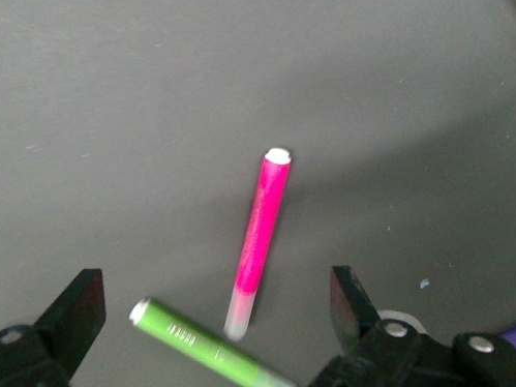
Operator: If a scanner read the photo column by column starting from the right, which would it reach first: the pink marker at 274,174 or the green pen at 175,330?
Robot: The pink marker.
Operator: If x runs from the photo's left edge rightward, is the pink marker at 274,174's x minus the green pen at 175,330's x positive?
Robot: Yes.
